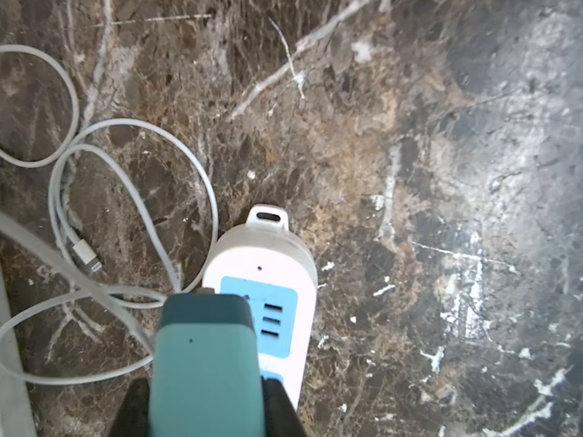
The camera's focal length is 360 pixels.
The small white power strip seen at <274, 251> or the teal plug seen at <204, 360>: which one is farther away from the camera?
=> the small white power strip
How far does the camera sit from the point at <480, 260>, in cm? No need to be exact. Write numbers in words.
=> eighteen centimetres
Seen from the camera, which is farther off, the point at <48, 152> or the point at <445, 434>?
=> the point at <445, 434>
As seen in the photo, which lies farther from the camera: the point at <62, 289> or the point at <439, 32>?
=> the point at <62, 289>
How far into the scene is the point at <12, 244>, counting from the camera, in cm? No need to be exact. Write numbers in words.
=> nineteen centimetres
Length of the straight line joining the point at <445, 434> and the small white power strip seen at <274, 251>, in cm? No need to be exact. Write numbers in words.
=> fourteen centimetres
How far back from the lens is the point at <524, 167>, in cm? No need to be exact. Write numbers in words.
=> seventeen centimetres
Say how far the teal plug seen at <204, 360> is from the point at <12, 244>. In cm, please. No need to be exact. Write numbers in words.
=> eighteen centimetres
